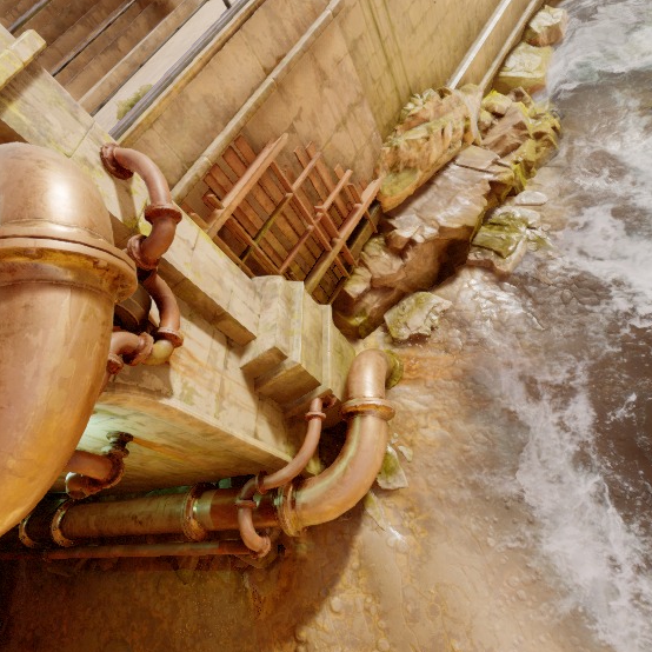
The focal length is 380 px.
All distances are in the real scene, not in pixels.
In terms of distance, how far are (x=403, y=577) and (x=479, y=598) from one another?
0.87m

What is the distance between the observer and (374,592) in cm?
479

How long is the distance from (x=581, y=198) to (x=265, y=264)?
5.81m

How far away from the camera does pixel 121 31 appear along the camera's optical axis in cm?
538

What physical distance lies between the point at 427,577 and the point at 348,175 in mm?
5591

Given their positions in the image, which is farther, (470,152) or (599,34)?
(599,34)

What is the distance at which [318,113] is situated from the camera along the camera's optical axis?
5241 mm

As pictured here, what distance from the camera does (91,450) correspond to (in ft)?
14.5

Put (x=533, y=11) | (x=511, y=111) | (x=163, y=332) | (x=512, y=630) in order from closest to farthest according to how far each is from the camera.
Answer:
(x=163, y=332)
(x=512, y=630)
(x=511, y=111)
(x=533, y=11)

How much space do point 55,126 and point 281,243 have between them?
310 centimetres

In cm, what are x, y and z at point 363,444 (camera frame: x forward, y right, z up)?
(453, 43, -140)

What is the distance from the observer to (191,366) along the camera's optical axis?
351 centimetres

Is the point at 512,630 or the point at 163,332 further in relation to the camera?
the point at 512,630

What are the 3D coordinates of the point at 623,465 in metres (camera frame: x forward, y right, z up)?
(4.93, 3.76, -1.76)

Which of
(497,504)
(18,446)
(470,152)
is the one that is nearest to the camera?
(18,446)

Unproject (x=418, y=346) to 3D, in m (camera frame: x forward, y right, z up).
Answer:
(6.26, 1.51, -0.33)

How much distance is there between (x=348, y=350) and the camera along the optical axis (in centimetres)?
608

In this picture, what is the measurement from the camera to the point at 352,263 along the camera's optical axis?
21.5ft

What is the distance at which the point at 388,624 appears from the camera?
4601 mm

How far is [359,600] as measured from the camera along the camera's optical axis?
4779mm

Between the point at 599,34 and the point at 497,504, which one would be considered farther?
the point at 599,34

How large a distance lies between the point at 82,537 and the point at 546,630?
6.50 meters

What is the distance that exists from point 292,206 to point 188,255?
7.26 ft
